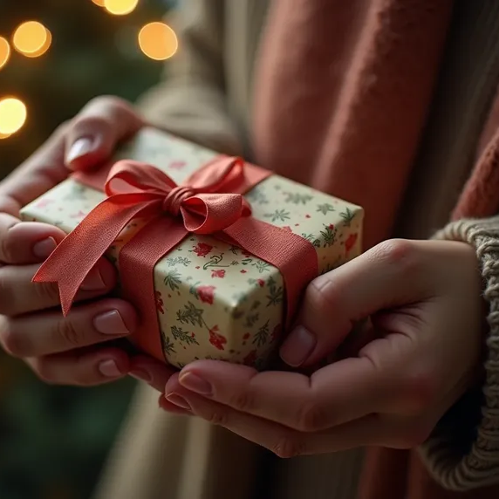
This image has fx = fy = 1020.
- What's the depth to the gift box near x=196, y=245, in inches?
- About 14.9 inches
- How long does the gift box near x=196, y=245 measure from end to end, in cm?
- About 12.5 centimetres
